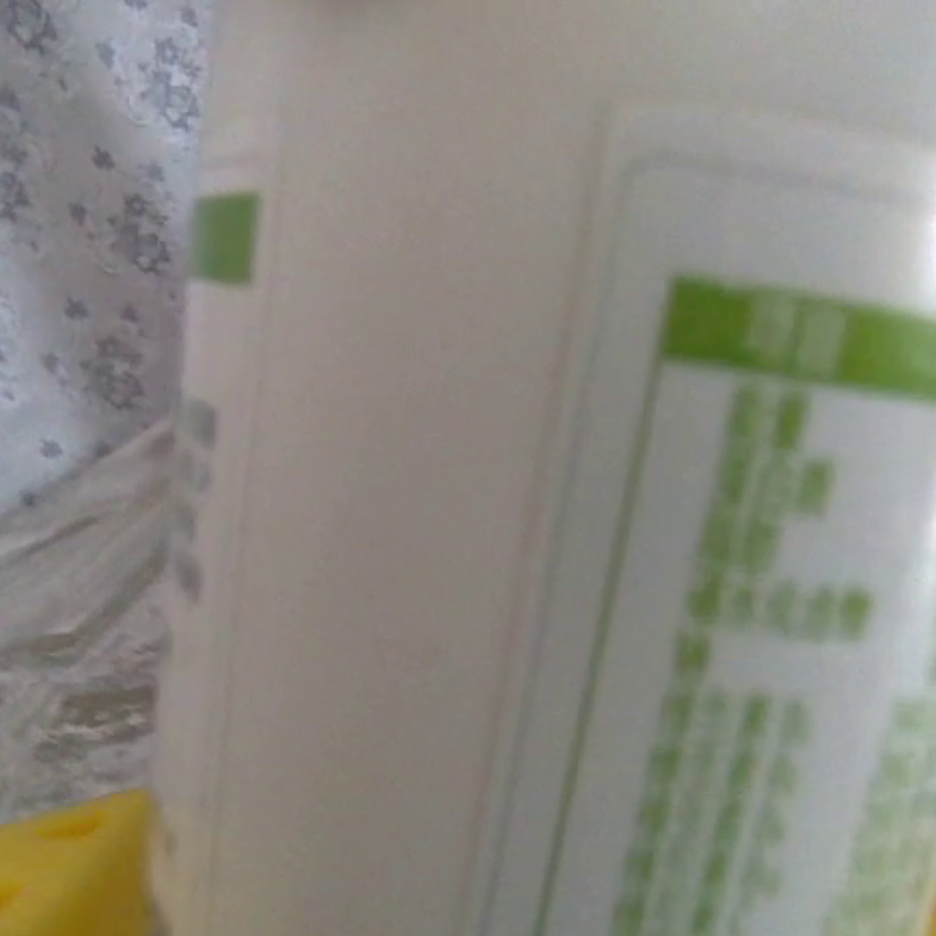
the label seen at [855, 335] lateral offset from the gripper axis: Right 0.021 m
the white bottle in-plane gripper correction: Right 0.010 m, up 0.060 m
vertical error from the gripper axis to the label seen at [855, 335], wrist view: Up 0.061 m
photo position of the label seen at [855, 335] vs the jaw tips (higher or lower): Higher
